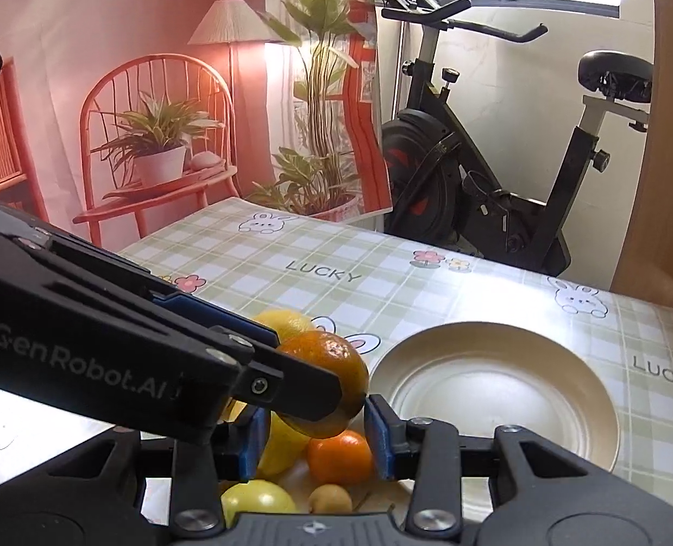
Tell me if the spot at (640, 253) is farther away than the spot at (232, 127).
No.
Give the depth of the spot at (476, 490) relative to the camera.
I'd say 8.5 inches.
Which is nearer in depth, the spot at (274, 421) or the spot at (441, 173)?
The spot at (274, 421) is closer to the camera.
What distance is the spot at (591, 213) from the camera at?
I'd estimate 44.1 inches.
